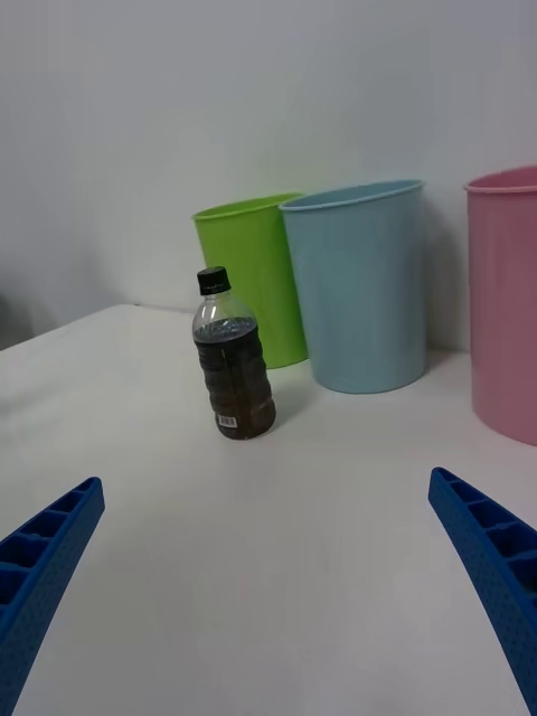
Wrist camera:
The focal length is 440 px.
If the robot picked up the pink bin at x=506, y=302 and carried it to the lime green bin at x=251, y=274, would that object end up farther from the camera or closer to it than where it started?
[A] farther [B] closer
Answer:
[A] farther
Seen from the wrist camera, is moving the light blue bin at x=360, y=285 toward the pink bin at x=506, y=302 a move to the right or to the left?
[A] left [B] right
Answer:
[B] right
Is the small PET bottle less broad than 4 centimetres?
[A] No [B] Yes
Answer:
[A] No
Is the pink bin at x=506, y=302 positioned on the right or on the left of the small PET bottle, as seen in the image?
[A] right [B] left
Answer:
[A] right
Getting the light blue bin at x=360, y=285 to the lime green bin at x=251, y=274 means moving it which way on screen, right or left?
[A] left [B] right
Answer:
[A] left
